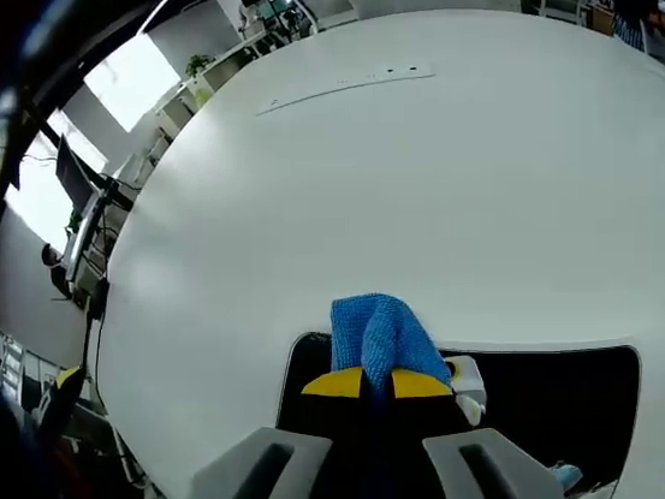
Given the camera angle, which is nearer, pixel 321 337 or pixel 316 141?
pixel 321 337

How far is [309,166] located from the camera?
233mm

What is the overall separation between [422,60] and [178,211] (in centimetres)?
41.0

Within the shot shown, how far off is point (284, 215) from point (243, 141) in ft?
0.618

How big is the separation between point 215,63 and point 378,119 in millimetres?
4172

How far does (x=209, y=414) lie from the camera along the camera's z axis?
154 millimetres

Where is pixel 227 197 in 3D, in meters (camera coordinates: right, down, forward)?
(-0.119, -0.058, 0.265)

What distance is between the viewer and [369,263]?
0.533 ft

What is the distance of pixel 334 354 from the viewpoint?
114 mm

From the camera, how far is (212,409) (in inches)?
6.13

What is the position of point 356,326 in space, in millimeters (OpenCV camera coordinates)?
(11, 36, 115)

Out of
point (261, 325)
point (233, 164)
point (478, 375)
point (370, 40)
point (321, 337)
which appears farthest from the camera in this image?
point (370, 40)

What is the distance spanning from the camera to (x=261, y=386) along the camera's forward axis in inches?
5.94

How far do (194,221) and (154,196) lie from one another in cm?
25.4

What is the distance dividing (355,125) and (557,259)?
0.221 m

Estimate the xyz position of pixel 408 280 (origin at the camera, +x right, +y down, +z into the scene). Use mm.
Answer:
(46, 19, 147)

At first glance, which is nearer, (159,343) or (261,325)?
(261,325)

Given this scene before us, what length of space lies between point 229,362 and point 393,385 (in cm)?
13.8

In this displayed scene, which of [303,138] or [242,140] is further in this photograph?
[242,140]

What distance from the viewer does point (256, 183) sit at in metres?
0.255

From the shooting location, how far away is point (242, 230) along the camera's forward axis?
228 millimetres

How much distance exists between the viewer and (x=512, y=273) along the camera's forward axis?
12.2 centimetres

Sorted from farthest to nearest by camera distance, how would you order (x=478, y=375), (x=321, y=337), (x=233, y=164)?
(x=233, y=164)
(x=321, y=337)
(x=478, y=375)
